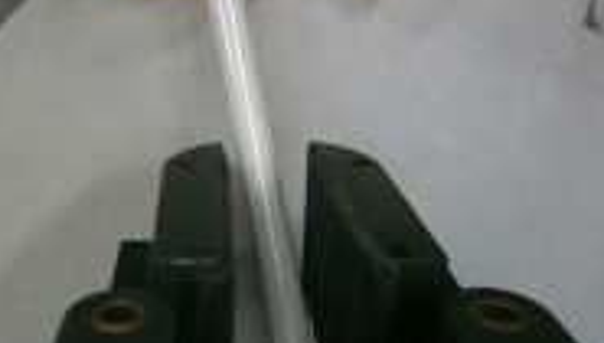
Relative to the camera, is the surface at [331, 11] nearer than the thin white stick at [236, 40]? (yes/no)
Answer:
No
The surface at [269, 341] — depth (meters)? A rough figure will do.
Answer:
0.09 meters
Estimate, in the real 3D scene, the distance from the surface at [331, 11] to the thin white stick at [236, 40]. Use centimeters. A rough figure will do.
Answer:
3 centimeters
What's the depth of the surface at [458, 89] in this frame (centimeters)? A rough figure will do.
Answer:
13 centimeters
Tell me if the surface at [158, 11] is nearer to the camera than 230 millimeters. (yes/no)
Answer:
Yes
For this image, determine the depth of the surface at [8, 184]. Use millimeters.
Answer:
108 millimeters
